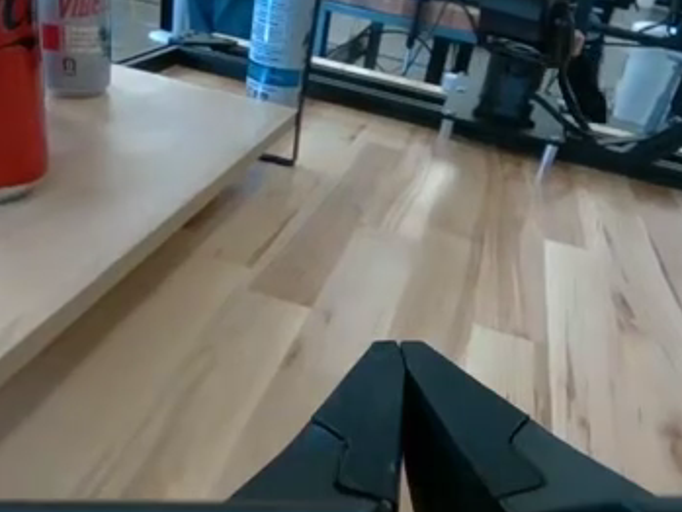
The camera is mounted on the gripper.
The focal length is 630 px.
What depth would a depth sensor at the camera report for the spot at column 514, row 30? Report lengths in cm. No need to be exact. Leave out the unit.

60

Please tell me the depth of the spot at column 200, row 468 as seen from the camera. Report lengths in cm. No need to be exact. Leave out the unit.

24

How far are the spot at column 200, row 468 and the spot at column 514, row 30 from each other? Report lengths in cm. No need to be exact. Leave out the unit.

51

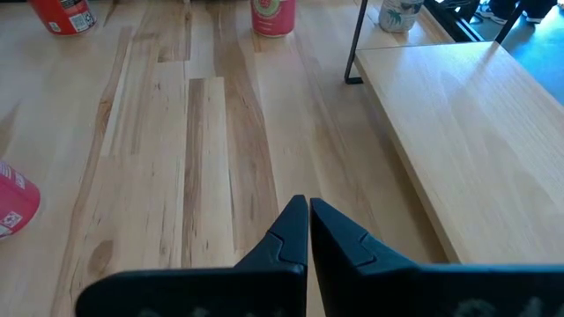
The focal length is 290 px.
What depth would a depth sensor at the camera report for the spot at column 528, row 215? Report lengths in cm. No need to be exact. Leave out the unit.

23

Please tell me the depth of the spot at column 311, row 108 as seen from the camera. Report lengths in cm. No need to be exact. Leave out the unit.

35

How far are the spot at column 530, row 159 and the spot at column 402, row 56 from each other? Report lengths in cm. No need to be exact. Leave out the unit.

17

